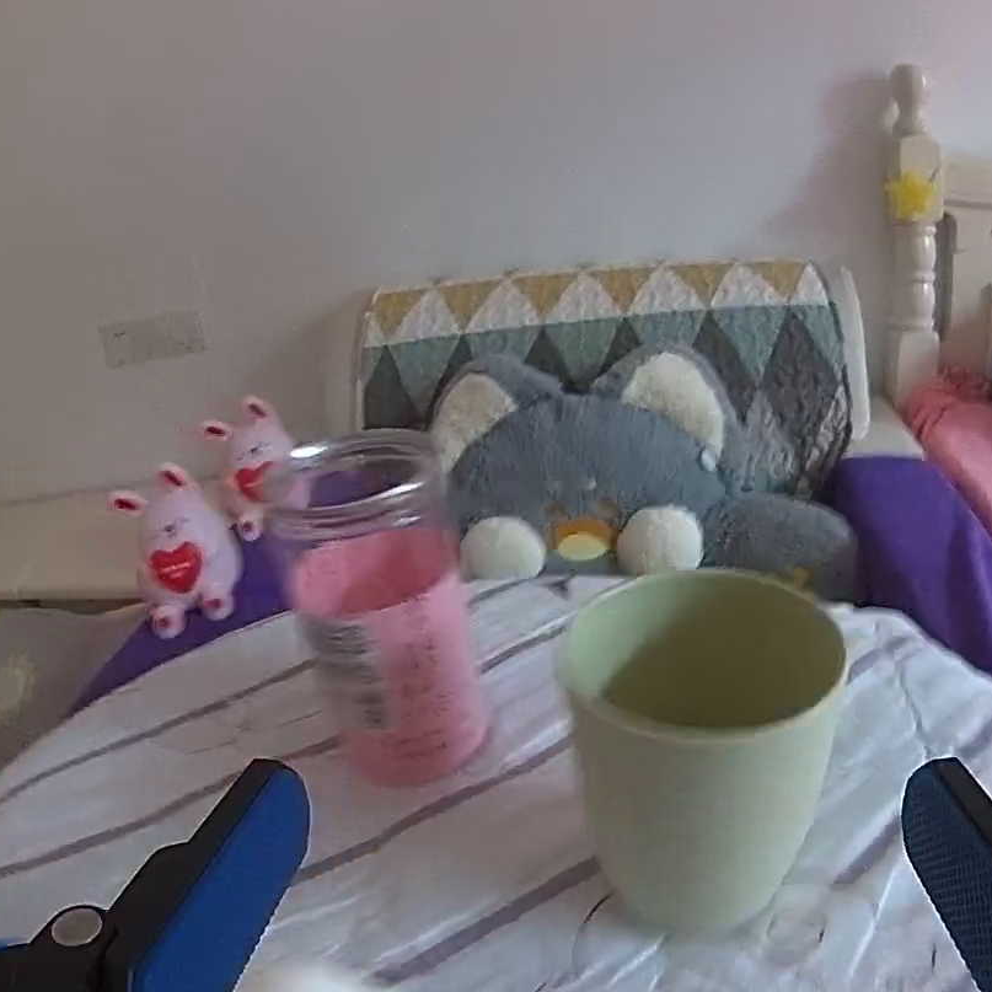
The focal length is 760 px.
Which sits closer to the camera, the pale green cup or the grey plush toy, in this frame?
pale green cup

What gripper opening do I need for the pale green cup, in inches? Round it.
3

